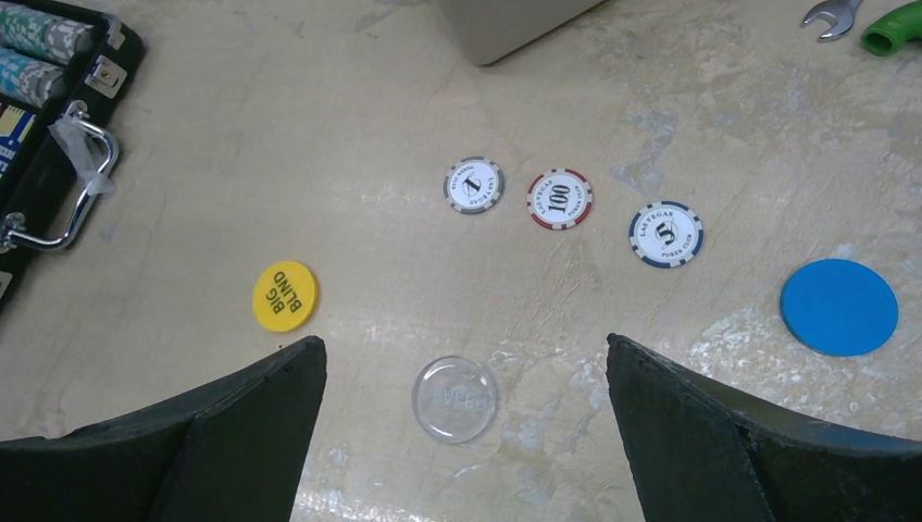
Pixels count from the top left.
Am I to the right of the yellow disc @ (x=286, y=285), meaning I should slide left?
Answer:
Yes.
Distance, please: fingertips to the blue disc @ (x=839, y=309).
Answer:
0.211 m.
The yellow disc @ (x=286, y=285) — how far ahead of the fingertips along the approach axis?
Answer:
0.132 m.
